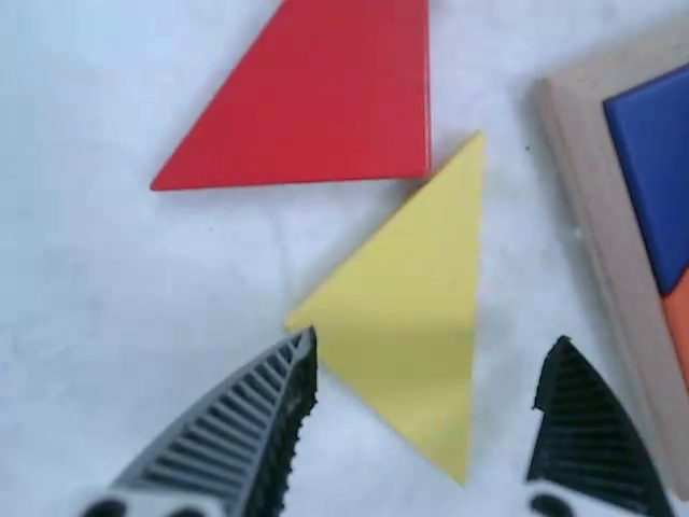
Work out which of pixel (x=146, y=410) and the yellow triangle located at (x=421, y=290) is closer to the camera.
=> yellow triangle located at (x=421, y=290)
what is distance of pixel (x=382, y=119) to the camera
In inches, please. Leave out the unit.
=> 4.5
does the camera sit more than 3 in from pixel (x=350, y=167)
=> Yes.
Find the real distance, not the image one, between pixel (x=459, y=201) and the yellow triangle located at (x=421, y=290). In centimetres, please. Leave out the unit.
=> 2.5
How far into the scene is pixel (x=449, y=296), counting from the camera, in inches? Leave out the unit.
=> 5.1
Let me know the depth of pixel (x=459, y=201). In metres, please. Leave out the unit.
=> 0.122
